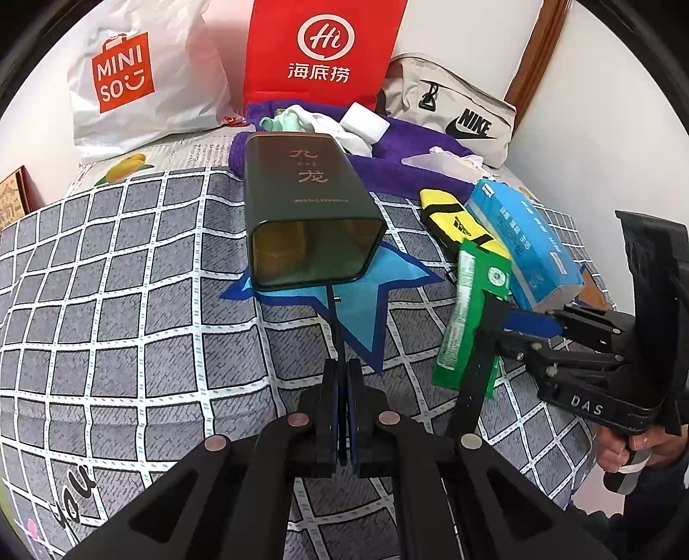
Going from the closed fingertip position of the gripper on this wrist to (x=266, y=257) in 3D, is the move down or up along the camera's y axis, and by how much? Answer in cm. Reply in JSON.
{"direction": "up", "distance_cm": 5.9}

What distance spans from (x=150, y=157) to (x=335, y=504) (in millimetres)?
399

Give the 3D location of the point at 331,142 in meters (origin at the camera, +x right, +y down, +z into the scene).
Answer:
(-0.007, -0.128, 0.190)

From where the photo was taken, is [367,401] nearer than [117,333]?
Yes

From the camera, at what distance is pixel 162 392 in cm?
11.8

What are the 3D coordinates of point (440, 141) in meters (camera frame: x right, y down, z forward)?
(0.182, -0.286, 0.393)

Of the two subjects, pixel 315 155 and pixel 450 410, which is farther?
pixel 315 155

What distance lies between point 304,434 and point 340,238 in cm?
11.1

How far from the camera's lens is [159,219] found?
0.18 metres

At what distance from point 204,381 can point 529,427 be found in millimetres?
235

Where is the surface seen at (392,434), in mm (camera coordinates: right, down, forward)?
(14, 38, 66)

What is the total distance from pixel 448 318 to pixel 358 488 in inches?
5.45

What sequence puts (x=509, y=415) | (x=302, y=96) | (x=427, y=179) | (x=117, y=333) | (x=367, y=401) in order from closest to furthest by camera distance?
(x=367, y=401) < (x=117, y=333) < (x=509, y=415) < (x=427, y=179) < (x=302, y=96)

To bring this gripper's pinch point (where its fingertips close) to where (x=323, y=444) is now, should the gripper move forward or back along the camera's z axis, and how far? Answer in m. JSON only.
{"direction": "back", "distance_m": 0.065}

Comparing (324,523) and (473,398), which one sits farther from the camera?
(473,398)

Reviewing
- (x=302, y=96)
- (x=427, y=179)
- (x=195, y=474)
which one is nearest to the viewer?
(x=195, y=474)

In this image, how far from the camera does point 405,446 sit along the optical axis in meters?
0.06

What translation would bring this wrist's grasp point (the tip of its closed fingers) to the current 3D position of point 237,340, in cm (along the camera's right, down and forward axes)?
(-6.0, -1.1, 1.5)

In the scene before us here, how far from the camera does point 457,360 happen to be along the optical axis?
0.17 metres

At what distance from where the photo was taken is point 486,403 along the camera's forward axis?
0.16 metres

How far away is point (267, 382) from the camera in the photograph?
0.424ft

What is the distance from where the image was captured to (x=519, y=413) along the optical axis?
16.0 centimetres

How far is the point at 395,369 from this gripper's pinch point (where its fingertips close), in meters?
0.04

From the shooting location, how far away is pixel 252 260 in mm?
146

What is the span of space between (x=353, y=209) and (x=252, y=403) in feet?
0.39

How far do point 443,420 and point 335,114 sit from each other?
0.43m

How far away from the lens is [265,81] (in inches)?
11.47
